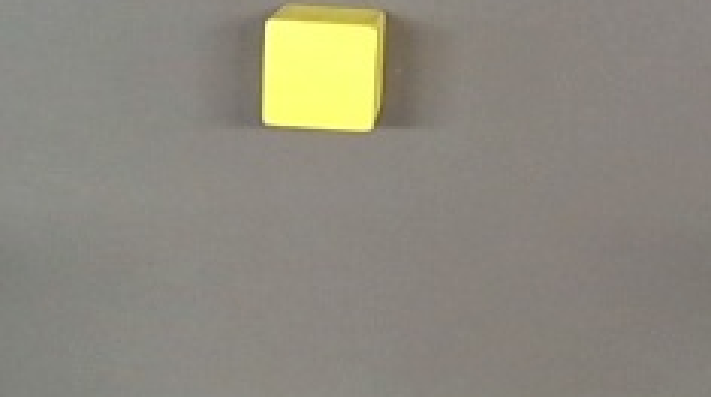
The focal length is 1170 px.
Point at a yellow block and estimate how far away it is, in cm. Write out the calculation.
Pixel: (323, 70)
Endpoints: (320, 127), (326, 7)
Size in pixels = sqrt((326 - 320)^2 + (127 - 7)^2) = 120 px
Real size ≈ 5.5 cm
Distance = focal length * real size / size in pixels = 1170 * 5.5 / 120 = 53.6 cm
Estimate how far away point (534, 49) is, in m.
0.565
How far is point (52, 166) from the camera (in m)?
0.585
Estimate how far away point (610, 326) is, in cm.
59.2
